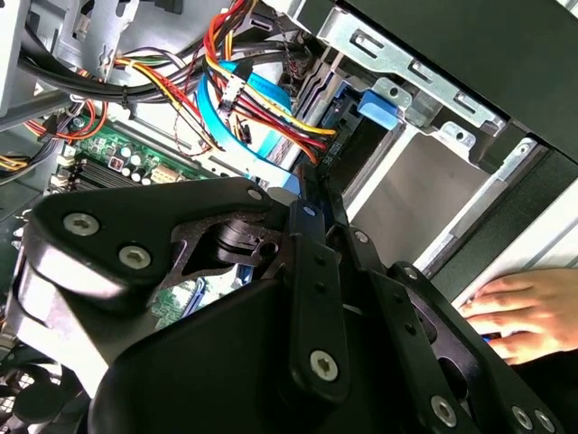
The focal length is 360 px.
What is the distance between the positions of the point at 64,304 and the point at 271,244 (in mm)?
62

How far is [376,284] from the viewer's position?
0.097 m

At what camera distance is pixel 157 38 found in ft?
0.895

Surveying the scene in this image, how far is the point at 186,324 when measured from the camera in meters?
0.069

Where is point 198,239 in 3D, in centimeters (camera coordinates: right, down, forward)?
(-2.4, 0.7, 9.8)

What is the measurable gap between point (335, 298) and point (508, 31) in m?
0.112

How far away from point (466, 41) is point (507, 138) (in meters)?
0.045

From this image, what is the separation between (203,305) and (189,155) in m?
0.162

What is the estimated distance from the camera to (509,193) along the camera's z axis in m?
0.151

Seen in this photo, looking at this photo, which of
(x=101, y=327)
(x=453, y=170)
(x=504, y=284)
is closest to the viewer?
(x=101, y=327)

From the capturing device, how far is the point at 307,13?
4.84 inches

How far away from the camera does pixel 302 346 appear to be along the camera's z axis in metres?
0.066

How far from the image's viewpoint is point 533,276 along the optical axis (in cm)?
37.7

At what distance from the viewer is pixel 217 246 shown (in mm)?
108

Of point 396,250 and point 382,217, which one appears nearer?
point 396,250

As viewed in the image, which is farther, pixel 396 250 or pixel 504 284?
pixel 504 284

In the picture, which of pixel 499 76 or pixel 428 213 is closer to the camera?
pixel 499 76

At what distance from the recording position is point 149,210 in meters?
0.083

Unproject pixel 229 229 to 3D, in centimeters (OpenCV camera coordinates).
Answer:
(-1.7, 0.4, 10.7)

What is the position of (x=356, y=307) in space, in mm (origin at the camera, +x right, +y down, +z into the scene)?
(19, 25, 97)

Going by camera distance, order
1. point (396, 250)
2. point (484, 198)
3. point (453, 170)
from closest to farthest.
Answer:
point (484, 198)
point (453, 170)
point (396, 250)

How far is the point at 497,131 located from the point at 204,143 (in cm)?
21.5

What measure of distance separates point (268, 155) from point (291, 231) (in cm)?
14.0
